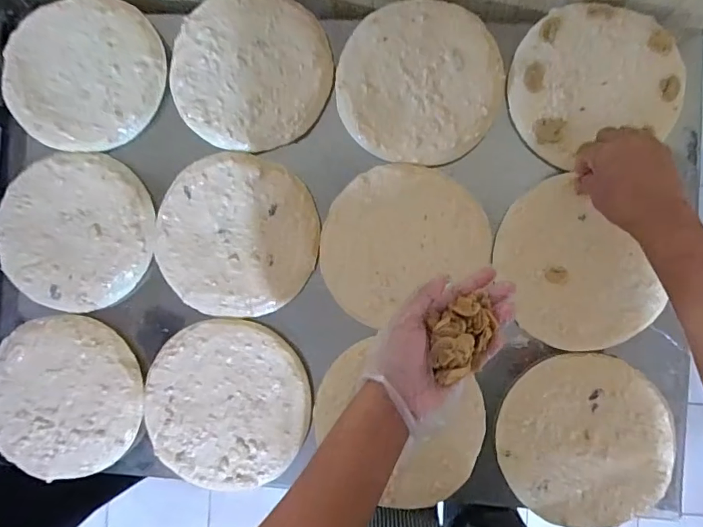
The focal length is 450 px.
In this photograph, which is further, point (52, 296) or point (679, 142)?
point (52, 296)

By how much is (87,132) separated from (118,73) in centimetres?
8.5

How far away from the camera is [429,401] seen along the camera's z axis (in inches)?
15.01

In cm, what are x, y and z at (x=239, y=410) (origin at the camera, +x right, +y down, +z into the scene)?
(-13.5, 18.2, 57.4)

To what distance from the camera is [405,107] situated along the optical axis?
541 millimetres

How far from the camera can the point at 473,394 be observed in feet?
1.72

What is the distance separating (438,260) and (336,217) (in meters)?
0.14

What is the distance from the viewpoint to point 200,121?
579 mm

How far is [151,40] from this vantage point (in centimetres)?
59.7

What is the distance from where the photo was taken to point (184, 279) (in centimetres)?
58.1

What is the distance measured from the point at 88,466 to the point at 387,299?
0.43 m

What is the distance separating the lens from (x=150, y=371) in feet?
1.94

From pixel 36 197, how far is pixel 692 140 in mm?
828

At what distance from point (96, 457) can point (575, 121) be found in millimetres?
718

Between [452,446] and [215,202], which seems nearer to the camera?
[452,446]

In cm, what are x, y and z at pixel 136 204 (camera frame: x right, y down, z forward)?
(-26.6, -7.5, 59.5)

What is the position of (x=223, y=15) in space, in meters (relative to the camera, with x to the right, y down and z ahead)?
(-0.157, -0.311, 0.578)

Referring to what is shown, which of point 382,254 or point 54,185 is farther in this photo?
point 54,185

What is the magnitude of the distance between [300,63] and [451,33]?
0.19m

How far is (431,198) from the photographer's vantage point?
532 mm

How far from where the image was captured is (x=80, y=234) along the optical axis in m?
0.61
